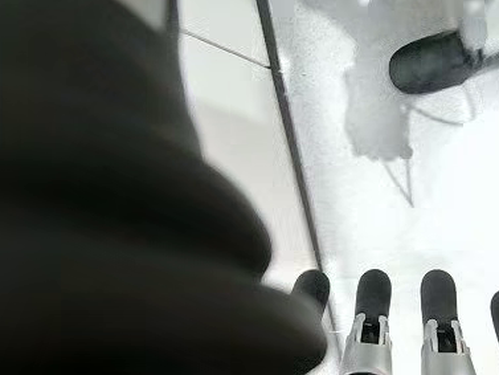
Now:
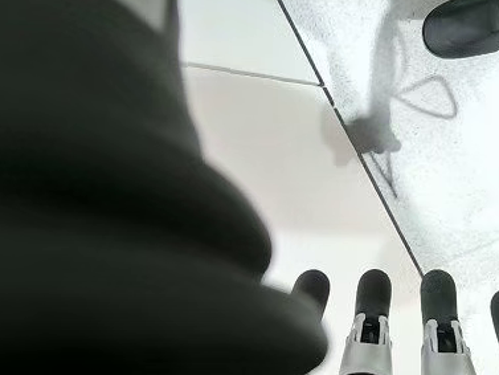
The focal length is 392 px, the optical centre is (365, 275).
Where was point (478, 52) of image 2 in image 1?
[441, 86]
